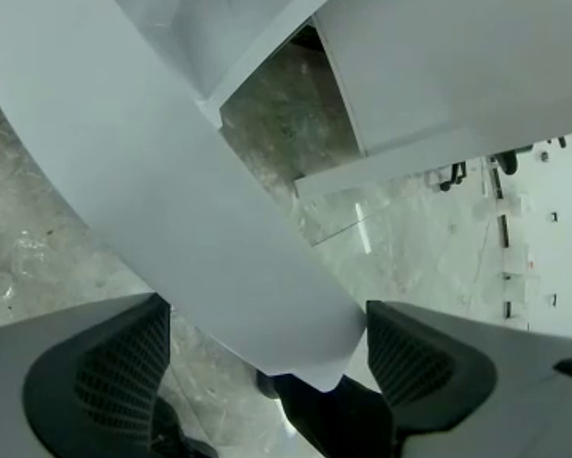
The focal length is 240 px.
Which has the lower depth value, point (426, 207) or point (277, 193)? point (277, 193)
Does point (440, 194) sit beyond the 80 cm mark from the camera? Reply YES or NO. YES
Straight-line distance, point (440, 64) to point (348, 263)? 55 cm
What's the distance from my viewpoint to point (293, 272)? 8 cm
